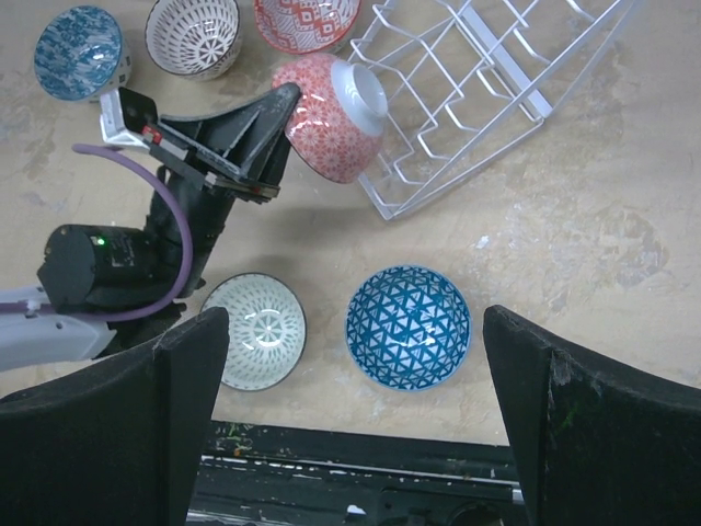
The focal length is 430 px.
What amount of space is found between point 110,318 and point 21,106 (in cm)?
43.9

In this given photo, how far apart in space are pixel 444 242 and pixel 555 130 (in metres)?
0.17

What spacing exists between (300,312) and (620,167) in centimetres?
36.2

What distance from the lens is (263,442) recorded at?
47.1cm

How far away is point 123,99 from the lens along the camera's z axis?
1.146 feet

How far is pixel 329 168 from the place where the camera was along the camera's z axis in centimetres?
35.0

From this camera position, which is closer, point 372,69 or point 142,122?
point 142,122

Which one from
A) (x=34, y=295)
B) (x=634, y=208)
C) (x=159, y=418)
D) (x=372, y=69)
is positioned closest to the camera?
(x=159, y=418)

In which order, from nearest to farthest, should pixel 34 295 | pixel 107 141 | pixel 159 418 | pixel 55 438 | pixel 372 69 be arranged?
pixel 55 438 → pixel 159 418 → pixel 34 295 → pixel 107 141 → pixel 372 69

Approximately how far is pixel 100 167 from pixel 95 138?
4.0cm

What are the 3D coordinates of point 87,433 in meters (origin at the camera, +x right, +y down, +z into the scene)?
(-0.047, 0.028, 0.073)

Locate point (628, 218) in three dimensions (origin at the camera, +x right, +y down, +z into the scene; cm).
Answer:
(27.2, -5.1, 42.9)

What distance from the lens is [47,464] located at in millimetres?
64

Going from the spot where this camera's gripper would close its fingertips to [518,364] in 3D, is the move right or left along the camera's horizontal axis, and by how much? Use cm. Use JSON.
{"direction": "right", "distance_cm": 4.5}

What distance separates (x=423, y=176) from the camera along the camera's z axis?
1.541 feet

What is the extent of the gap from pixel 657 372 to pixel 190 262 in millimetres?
443

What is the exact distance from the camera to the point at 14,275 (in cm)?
55.1

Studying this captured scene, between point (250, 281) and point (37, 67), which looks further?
point (37, 67)

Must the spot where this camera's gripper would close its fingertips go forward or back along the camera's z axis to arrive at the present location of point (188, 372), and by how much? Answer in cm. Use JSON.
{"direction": "back", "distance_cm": 3.4}

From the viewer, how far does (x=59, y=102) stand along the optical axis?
56.6 centimetres

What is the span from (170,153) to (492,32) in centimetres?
37.0

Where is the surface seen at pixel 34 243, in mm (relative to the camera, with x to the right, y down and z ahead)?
(-419, -33, 550)

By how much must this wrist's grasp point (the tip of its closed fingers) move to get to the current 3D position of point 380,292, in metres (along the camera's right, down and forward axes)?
(0.024, 0.008, 0.288)

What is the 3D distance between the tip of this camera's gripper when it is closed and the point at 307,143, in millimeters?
223

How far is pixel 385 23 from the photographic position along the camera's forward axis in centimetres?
44.7

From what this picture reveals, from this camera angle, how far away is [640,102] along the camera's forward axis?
0.44m

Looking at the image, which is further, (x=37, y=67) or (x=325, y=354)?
(x=37, y=67)
